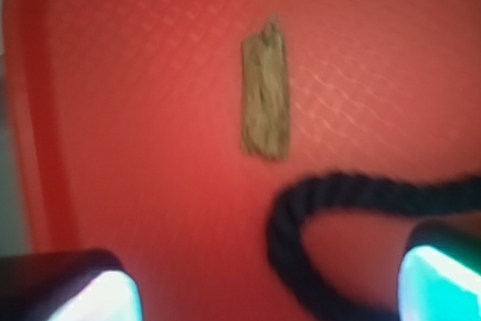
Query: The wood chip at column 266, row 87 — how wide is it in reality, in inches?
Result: 0.8 in wide.
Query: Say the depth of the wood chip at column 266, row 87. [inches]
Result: Roughly 6.3 in from the viewpoint.
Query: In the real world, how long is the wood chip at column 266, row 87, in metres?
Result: Estimated 0.062 m.
